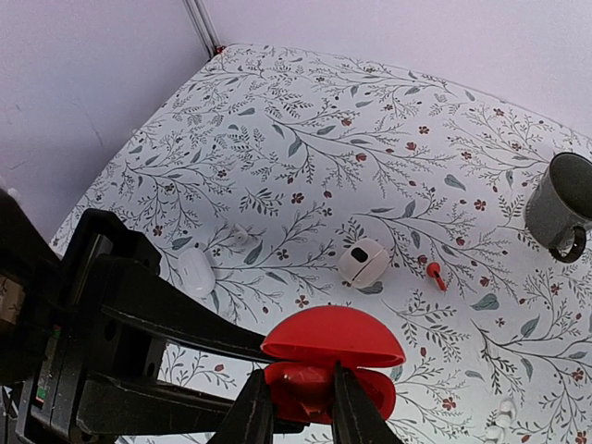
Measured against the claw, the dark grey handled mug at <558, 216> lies right.
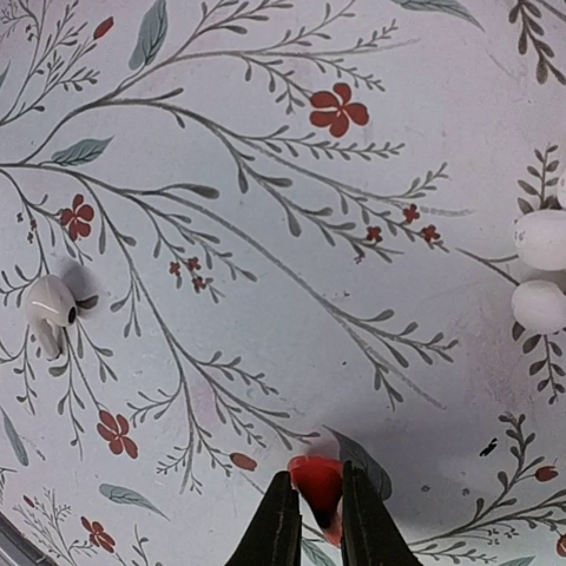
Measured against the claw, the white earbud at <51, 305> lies left.
